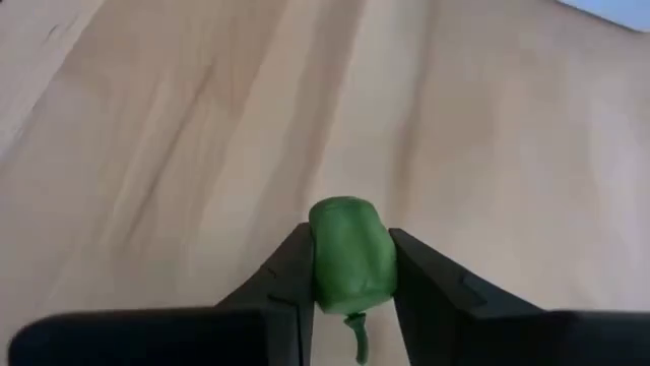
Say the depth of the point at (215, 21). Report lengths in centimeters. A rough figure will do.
18 centimeters.
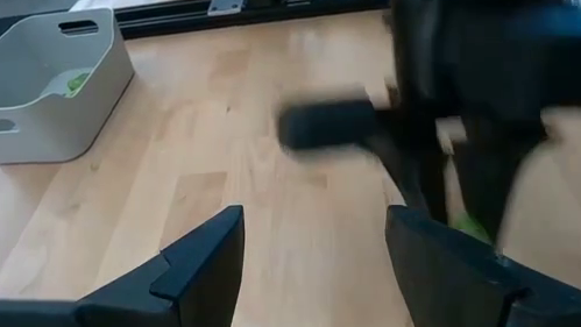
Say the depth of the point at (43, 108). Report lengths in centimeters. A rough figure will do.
35 centimeters.
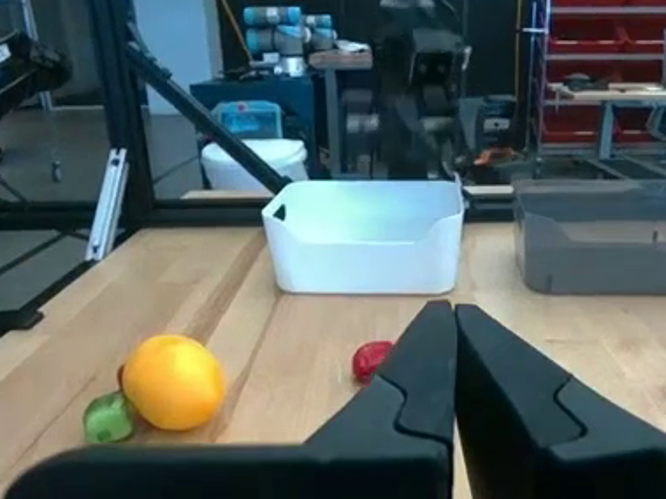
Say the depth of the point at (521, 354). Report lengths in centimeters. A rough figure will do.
8 centimeters.
